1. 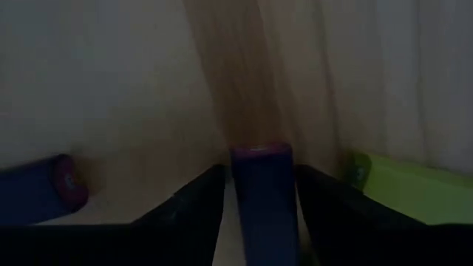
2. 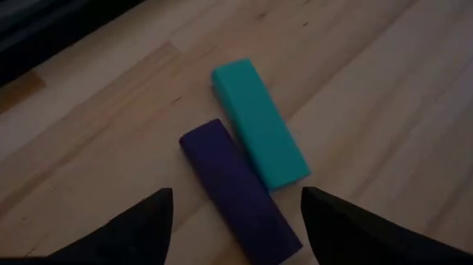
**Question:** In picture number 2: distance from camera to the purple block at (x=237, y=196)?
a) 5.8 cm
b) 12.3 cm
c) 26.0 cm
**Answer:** b

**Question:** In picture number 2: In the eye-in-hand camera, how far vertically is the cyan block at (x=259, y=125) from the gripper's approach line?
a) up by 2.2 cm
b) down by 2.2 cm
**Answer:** a

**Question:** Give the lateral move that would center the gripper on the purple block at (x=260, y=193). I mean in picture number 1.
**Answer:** Left by 0.2 cm

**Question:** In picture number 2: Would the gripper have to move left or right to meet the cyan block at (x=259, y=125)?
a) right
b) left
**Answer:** a

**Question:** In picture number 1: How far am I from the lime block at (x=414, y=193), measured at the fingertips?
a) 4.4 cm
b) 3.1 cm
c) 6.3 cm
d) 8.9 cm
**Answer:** c

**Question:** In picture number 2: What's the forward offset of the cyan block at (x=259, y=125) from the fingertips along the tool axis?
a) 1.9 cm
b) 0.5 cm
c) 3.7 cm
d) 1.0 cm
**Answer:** c

